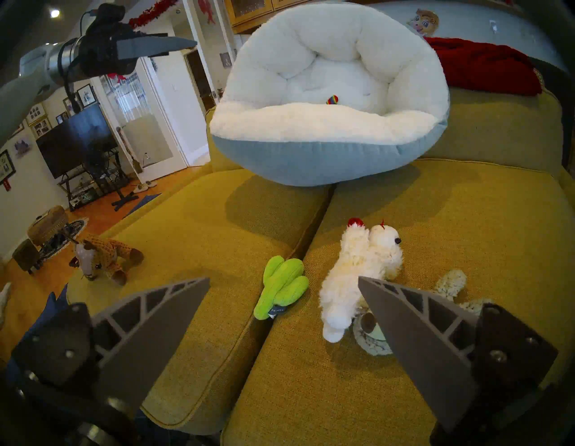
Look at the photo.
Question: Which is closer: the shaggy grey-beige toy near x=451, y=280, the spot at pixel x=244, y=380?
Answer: The shaggy grey-beige toy near x=451, y=280.

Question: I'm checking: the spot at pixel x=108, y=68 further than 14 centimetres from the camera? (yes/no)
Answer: Yes.

